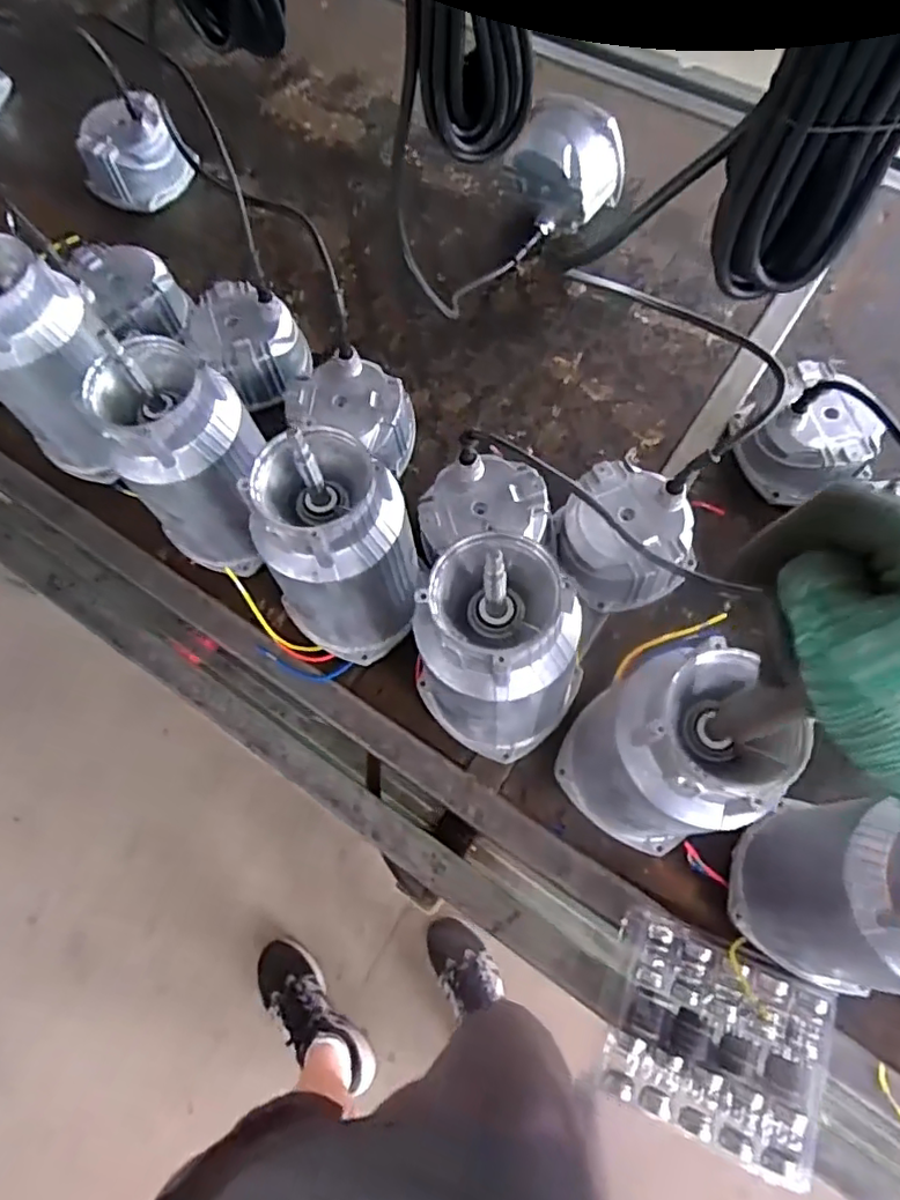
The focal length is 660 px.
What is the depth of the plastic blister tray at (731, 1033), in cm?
50.6
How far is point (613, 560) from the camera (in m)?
0.593
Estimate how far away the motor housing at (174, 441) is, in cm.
58.6
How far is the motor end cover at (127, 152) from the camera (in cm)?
85.7
